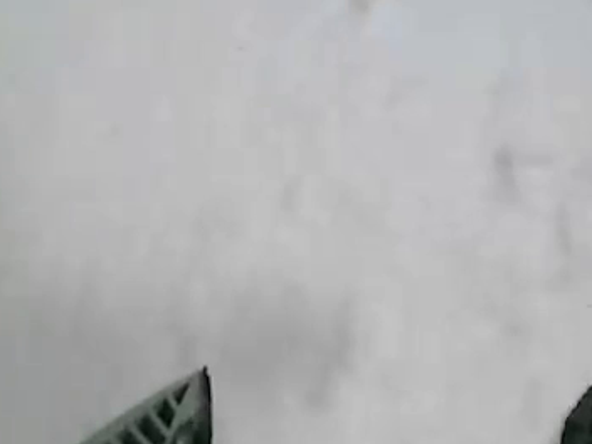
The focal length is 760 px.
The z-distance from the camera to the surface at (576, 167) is 207 millimetres.
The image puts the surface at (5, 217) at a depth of 204 millimetres.
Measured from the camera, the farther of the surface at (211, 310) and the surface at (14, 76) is the surface at (14, 76).
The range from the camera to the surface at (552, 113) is 214 millimetres.
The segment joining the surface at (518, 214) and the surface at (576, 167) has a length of 21 millimetres.
